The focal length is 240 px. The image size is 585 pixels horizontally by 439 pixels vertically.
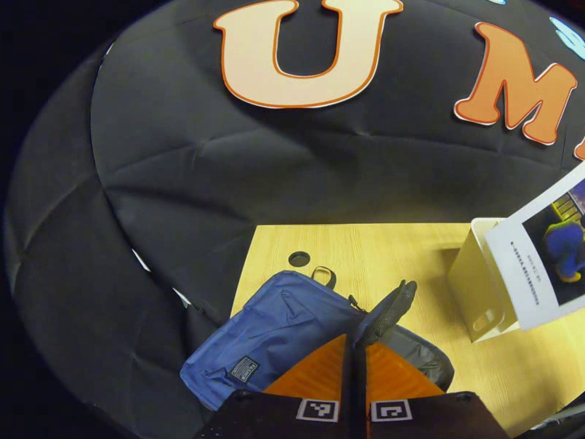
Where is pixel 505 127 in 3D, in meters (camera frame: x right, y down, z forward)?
(0.453, -0.264, 0.320)

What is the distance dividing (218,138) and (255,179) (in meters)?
0.147

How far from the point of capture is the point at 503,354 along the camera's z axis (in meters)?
0.251

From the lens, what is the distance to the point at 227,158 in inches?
19.78

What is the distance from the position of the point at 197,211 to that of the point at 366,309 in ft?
1.694

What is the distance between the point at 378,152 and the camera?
0.462m

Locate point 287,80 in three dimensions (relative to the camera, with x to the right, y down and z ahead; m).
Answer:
(-0.028, -0.288, 0.357)

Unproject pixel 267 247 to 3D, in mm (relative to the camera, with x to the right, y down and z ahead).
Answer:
(-70, 87, 643)

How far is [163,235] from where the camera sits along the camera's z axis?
62.1cm

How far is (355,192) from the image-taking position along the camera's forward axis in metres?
0.567

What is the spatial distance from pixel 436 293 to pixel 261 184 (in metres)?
0.519

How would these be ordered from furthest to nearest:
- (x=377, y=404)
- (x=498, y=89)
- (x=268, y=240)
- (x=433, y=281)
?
1. (x=268, y=240)
2. (x=433, y=281)
3. (x=498, y=89)
4. (x=377, y=404)

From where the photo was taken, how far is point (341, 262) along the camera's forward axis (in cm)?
57.1

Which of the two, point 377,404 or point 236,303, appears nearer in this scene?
point 377,404

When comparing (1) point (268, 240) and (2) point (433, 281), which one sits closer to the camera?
(2) point (433, 281)

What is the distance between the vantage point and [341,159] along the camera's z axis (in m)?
0.490

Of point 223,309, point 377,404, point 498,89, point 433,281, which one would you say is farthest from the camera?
point 223,309

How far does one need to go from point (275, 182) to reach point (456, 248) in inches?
21.31

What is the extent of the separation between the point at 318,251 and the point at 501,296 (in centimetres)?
45.7

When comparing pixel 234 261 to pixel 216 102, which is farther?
pixel 234 261

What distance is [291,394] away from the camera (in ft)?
0.230

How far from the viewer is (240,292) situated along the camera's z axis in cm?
52.9

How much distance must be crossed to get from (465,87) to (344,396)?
1.746 feet
